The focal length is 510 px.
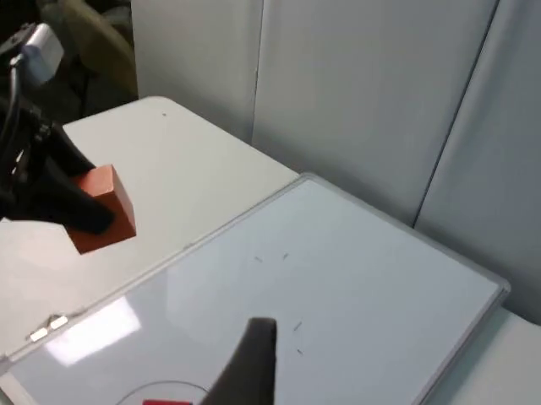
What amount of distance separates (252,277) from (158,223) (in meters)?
0.185

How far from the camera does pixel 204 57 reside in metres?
1.066

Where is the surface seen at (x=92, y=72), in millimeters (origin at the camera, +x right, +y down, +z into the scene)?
(-700, -576, 2055)

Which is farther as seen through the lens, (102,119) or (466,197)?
(102,119)

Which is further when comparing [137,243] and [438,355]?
[137,243]

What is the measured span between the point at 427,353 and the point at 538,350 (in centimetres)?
16.2

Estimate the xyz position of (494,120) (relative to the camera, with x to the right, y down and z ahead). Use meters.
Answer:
(0.305, -0.132, 0.703)

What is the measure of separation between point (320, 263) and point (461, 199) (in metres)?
0.239

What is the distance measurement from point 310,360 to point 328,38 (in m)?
0.508

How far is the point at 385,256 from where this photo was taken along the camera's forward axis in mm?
791

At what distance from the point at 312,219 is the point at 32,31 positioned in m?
0.538

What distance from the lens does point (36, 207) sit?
0.375m

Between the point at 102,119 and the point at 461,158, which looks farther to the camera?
the point at 102,119

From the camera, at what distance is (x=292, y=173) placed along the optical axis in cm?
95.3

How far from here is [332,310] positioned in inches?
27.51

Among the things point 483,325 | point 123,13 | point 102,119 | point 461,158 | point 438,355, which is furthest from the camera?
point 123,13

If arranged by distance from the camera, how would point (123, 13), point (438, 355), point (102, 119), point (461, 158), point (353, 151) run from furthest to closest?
point (123, 13) → point (102, 119) → point (353, 151) → point (461, 158) → point (438, 355)

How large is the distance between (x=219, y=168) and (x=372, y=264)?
0.338m

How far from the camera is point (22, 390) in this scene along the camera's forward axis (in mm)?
569

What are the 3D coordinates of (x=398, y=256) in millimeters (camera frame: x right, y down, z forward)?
(199, 60, 796)

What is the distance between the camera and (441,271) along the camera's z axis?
30.67 inches

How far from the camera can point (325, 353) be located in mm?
645

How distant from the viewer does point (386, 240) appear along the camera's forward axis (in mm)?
821
